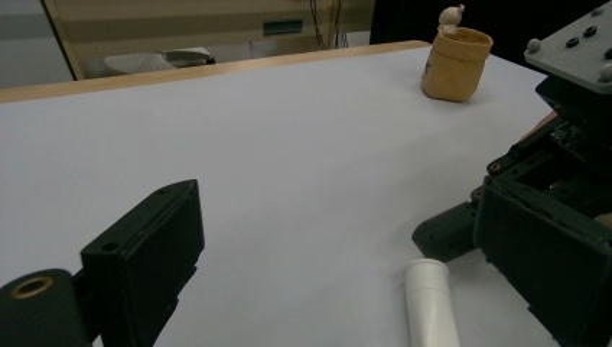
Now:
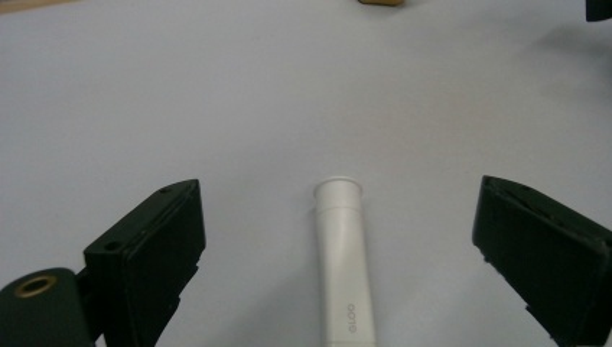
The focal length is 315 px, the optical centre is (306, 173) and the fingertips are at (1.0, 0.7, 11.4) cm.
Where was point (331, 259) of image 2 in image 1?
[426, 336]
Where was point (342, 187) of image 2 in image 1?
[432, 269]
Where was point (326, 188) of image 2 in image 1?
[417, 269]
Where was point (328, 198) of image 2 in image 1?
[419, 279]
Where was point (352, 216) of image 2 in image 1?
[442, 297]
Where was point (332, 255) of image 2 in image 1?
[427, 332]
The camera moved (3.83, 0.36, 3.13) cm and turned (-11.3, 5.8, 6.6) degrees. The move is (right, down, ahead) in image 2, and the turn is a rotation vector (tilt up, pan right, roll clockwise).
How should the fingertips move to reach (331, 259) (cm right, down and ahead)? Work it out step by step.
In image 1: (426, 336)
Lens distortion: small
With the camera's turn undone = (426, 336) rotated by (11.3, -5.8, -6.6) degrees = (396, 249)
Parallax in x = 396 - 331 = 65 px
Pixels from centre = 396 - 306 = 90 px
Depth = (focal length * move right - pixels from centre * move ahead) / parallax = (315 * 3.83 - 90 * 3.13) / 65 = (1206.45 - 281.7) / 65 = 924.75 / 65 = 14.2 cm
Right of the camera = (x - centre x) * depth / focal length = (331 - 306) * 14.2 / 315 = 1.1 cm
Down from the camera = (y - centre y) * depth / focal length = (259 - 173) * 14.2 / 315 = 3.9 cm
From the fingertips = (right, down, depth) - fingertips = (1.1, 3.9, 14.2) - (1.0, 0.7, 11.4) = (0.1, 3.2, 2.8) cm
If I closed now, would that point be between the fingertips? no
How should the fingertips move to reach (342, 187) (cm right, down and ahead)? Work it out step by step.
In image 1: (432, 269)
Lens distortion: small
With the camera's turn undone = (432, 269) rotated by (11.3, -5.8, -6.6) degrees = (399, 190)
Parallax in x = 399 - 342 = 57 px
Pixels from centre = 399 - 306 = 93 px
Depth = (focal length * move right - pixels from centre * move ahead) / parallax = (315 * 3.83 - 93 * 3.13) / 57 = (1206.45 - 291.09) / 57 = 915.36 / 57 = 16.1 cm
Right of the camera = (x - centre x) * depth / focal length = (342 - 306) * 16.1 / 315 = 1.8 cm
Down from the camera = (y - centre y) * depth / focal length = (187 - 173) * 16.1 / 315 = 0.7 cm
From the fingertips = (right, down, depth) - fingertips = (1.8, 0.7, 16.1) - (1.0, 0.7, 11.4) = (0.8, 0.0, 4.7) cm
If I closed now, would that point be between the fingertips? no
